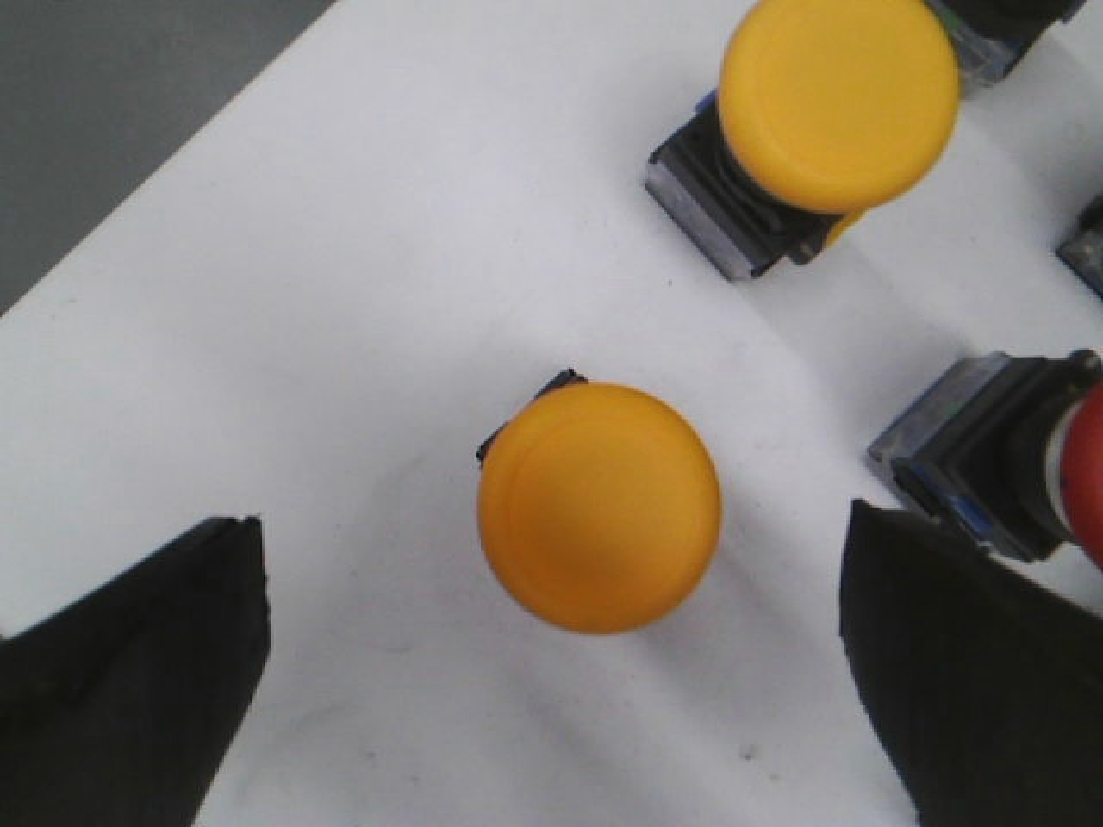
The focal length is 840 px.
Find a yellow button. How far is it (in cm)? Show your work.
Position in the image: (598, 490)
Edges: (599, 385), (599, 631)
Apparent size = 631 − 385 = 246 px
True size ≈ 3.8 cm
Distance = focal length × true size ÷ apparent size = 840 × 3.8 ÷ 246 = 13.0 cm
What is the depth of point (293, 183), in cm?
20.6
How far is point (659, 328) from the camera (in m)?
0.21
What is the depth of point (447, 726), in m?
0.20
